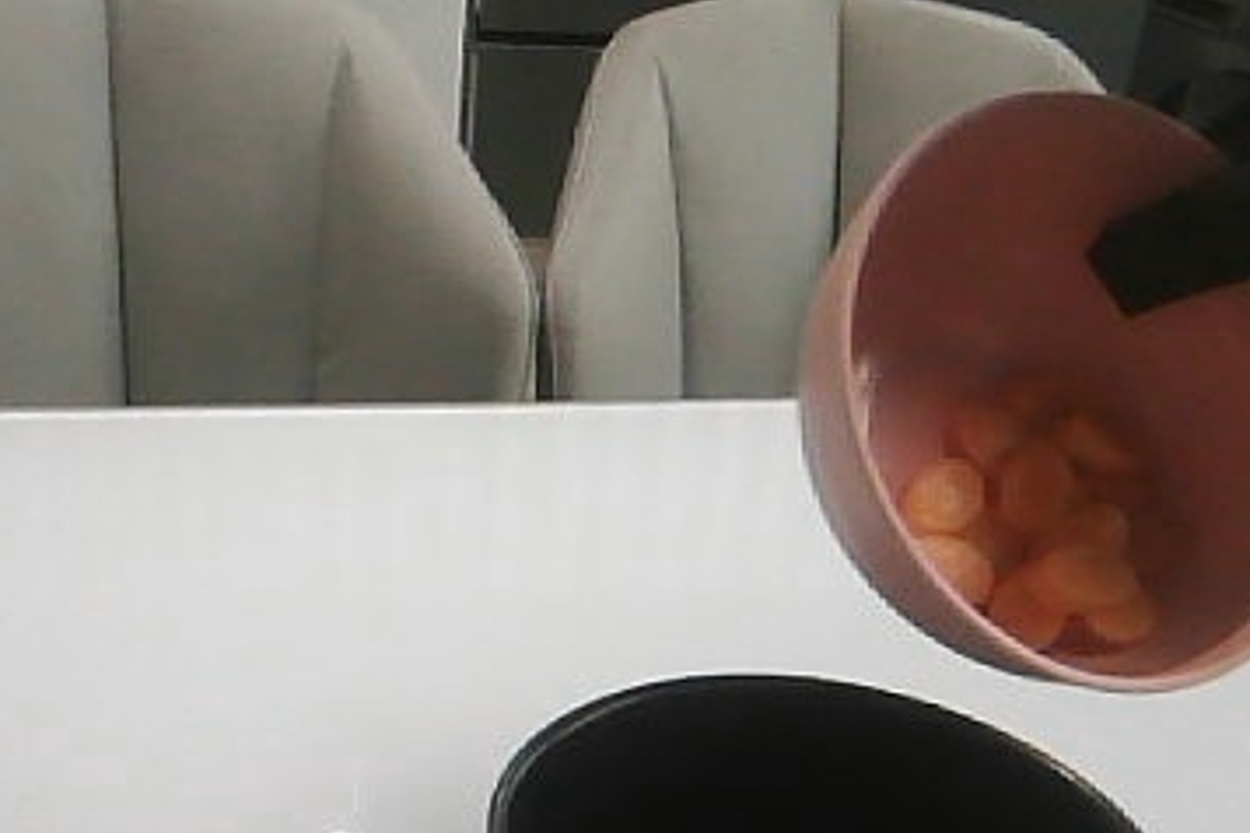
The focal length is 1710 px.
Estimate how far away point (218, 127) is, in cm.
109.8
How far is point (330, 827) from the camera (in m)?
0.571
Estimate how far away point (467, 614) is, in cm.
71.0
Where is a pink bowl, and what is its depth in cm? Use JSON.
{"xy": [957, 292], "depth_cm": 40.7}
